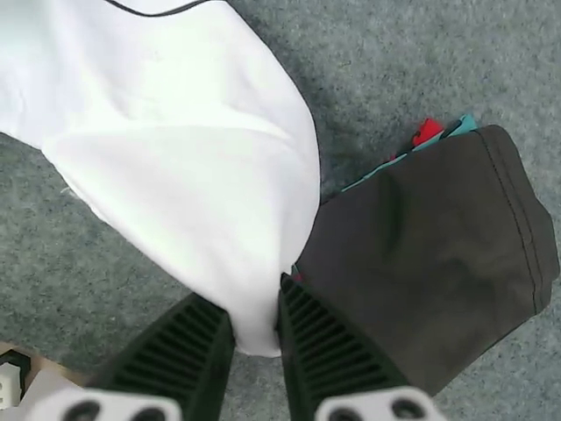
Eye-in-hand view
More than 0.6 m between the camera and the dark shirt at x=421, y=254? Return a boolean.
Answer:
false
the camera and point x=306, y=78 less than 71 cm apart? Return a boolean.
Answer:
true
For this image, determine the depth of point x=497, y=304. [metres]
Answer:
Looks like 0.282 m.
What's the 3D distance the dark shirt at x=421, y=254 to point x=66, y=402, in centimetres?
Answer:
The distance is about 23.9 cm.
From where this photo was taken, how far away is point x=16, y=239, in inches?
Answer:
Close to 9.8 in.
